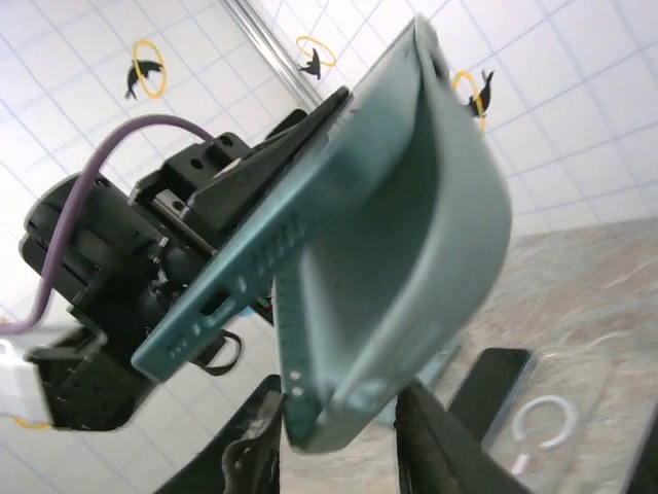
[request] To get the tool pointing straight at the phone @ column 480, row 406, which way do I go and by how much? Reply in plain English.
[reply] Move the gripper 14.8 cm right and 25.5 cm down.
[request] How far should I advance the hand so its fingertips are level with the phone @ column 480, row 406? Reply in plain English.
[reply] Still 23.2 cm.
